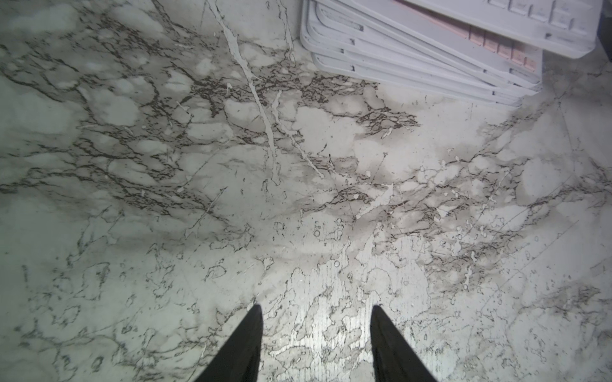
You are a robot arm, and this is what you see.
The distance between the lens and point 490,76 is 20.4 cm.
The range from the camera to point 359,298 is 18.5 cm.
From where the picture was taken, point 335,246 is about 18.3 cm away.
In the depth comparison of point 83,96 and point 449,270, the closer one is point 83,96.
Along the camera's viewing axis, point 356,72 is 19.5 cm out.
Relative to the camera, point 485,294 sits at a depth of 21.6 cm.
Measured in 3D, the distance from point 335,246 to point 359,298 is 4.7 cm.
